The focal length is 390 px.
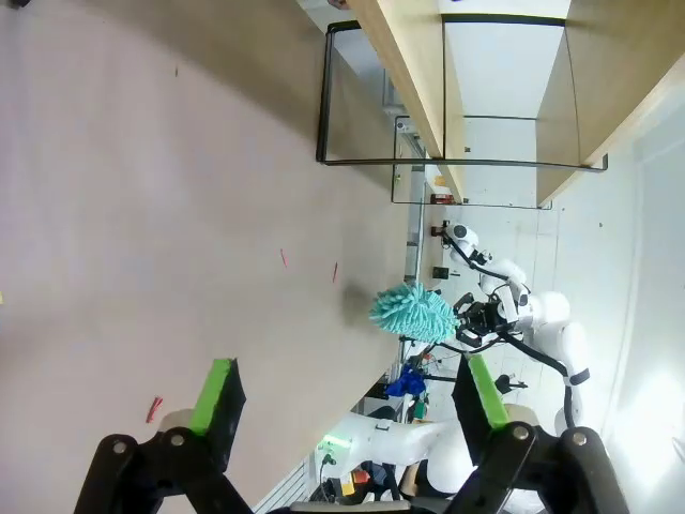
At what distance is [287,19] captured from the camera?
38.0 centimetres

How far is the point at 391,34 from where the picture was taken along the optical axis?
0.624ft

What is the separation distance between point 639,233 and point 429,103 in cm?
285.8

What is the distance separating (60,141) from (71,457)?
18.8 centimetres

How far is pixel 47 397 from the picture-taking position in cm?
16.6

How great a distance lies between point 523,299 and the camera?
837 millimetres

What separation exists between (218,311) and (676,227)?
2.85 m

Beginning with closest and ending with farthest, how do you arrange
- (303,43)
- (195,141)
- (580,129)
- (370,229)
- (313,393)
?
(195,141), (580,129), (303,43), (313,393), (370,229)

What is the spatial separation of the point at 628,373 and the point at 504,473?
10.283 feet

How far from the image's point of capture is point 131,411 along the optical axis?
0.23 meters

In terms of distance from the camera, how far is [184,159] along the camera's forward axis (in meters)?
0.27

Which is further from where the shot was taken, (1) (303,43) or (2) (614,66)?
(1) (303,43)

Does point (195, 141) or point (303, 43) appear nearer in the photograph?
point (195, 141)

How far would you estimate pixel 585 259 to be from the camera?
2.43 meters

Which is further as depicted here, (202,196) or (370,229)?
(370,229)

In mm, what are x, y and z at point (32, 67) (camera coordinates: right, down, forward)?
(-165, -104, 139)

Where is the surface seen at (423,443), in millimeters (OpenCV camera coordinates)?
(204, 457, 894)

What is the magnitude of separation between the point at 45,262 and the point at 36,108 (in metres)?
0.09

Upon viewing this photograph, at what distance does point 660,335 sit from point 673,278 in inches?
15.92

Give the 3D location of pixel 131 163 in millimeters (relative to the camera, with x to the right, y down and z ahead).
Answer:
(-137, -65, 221)

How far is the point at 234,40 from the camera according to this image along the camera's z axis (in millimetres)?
302

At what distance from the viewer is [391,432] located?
93.8 centimetres

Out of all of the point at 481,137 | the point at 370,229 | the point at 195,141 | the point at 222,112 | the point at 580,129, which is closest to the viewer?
the point at 195,141
